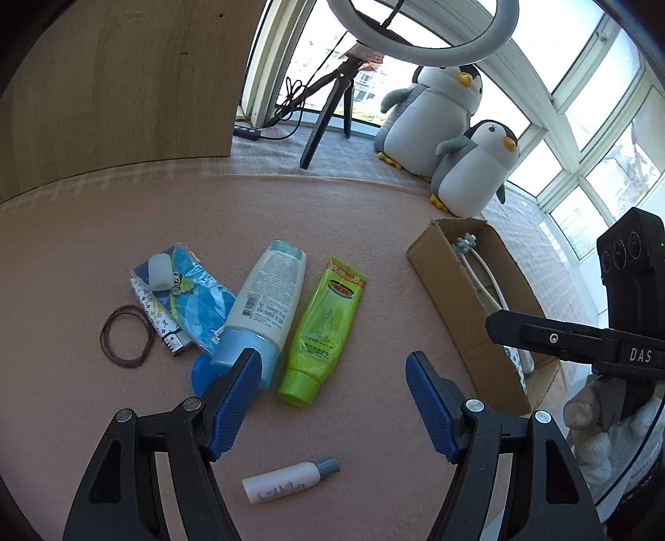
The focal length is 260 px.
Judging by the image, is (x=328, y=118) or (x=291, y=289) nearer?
(x=291, y=289)

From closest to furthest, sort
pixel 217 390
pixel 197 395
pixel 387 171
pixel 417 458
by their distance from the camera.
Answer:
pixel 217 390 < pixel 197 395 < pixel 417 458 < pixel 387 171

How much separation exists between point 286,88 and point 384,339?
417 millimetres

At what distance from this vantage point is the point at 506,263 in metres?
0.346

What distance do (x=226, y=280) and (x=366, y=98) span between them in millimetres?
491

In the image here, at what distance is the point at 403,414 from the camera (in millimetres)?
211

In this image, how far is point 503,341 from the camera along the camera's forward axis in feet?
0.378

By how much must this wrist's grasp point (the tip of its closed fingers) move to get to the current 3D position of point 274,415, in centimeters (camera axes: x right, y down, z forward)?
(-4.5, 6.6, 4.4)

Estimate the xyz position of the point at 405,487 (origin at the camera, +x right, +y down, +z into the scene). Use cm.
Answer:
(6.4, 18.4, 17.0)

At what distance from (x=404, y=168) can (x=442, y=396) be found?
1.659ft

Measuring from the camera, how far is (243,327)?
0.538 feet

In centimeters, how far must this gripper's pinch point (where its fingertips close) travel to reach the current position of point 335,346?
8.1

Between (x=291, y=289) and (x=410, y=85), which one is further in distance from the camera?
(x=410, y=85)

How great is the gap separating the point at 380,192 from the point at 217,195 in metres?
0.250

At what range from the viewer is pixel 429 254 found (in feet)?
0.948

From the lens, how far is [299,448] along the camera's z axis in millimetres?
166

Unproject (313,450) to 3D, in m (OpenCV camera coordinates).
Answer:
(-0.016, 0.129, 0.169)

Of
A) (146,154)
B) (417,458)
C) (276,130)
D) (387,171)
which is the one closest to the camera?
(417,458)

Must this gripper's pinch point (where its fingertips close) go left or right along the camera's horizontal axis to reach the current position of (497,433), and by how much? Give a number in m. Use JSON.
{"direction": "right", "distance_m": 0.049}

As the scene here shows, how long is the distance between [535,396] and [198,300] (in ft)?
1.241

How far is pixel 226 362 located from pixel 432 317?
234mm

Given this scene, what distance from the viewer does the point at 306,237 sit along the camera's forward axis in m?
0.281

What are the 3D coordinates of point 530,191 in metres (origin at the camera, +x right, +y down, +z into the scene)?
(1.118, -0.525, 1.066)

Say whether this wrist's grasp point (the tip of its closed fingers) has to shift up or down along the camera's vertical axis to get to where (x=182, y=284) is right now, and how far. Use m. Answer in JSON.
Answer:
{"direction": "up", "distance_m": 0.034}

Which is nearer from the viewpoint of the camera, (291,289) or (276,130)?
(291,289)

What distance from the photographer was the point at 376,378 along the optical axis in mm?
222

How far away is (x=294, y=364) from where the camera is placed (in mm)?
182
